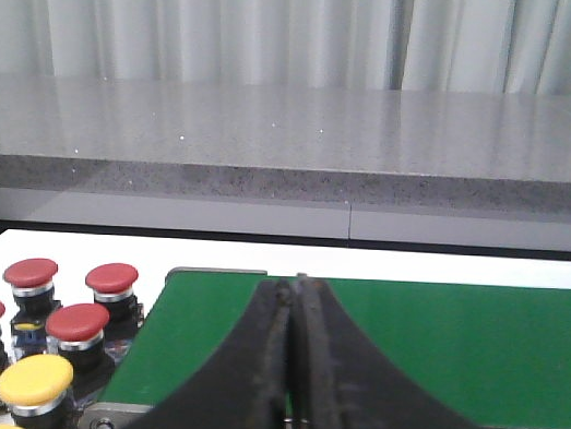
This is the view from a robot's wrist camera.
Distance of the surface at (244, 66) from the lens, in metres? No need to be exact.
1.13 m
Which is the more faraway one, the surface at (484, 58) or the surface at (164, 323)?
the surface at (484, 58)
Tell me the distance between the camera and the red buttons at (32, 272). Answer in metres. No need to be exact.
0.41 m
